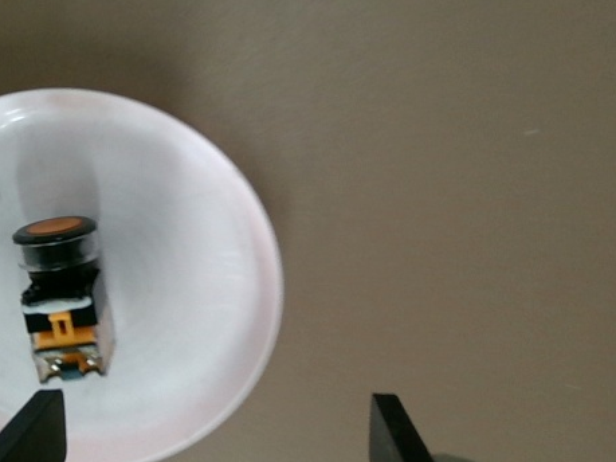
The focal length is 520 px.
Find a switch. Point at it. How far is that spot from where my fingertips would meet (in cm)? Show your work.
Where the fingertips would meet: pixel (222, 406), depth ≈ 16.4 cm
Switch: pixel (63, 294), depth ≈ 21.2 cm
Ahead = object depth - fingertip depth = 21.2 - 16.4 = 4.8 cm
Right of the fingertips ≈ -6.8 cm
Down from the fingertips ≈ -2.8 cm
Straight-line distance = √(ahead² + right² + down²) = √(4.8² + (-6.8)² + (-2.8)²) = 8.8 cm
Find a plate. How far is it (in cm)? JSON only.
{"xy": [181, 294], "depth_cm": 25.2}
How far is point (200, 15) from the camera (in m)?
0.23
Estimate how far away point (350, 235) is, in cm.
26.2
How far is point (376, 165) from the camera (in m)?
0.25
